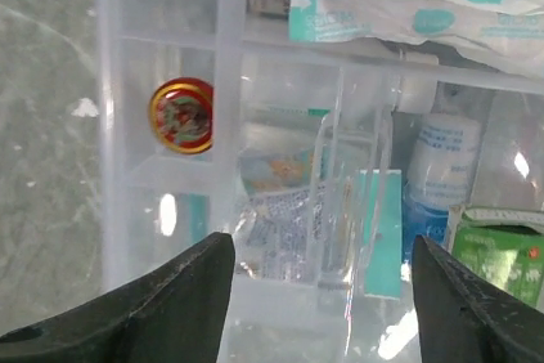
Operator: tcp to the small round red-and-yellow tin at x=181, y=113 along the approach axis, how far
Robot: Approximately 4.3cm.
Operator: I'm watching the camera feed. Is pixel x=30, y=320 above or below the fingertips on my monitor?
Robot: In the image, pixel x=30, y=320 is below the fingertips.
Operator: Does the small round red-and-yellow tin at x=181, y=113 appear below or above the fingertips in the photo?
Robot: In the photo, the small round red-and-yellow tin at x=181, y=113 is above the fingertips.
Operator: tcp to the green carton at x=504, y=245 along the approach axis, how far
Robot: Approximately 0.9cm.
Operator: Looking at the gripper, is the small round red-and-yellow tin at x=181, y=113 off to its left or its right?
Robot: Left, no doubt.
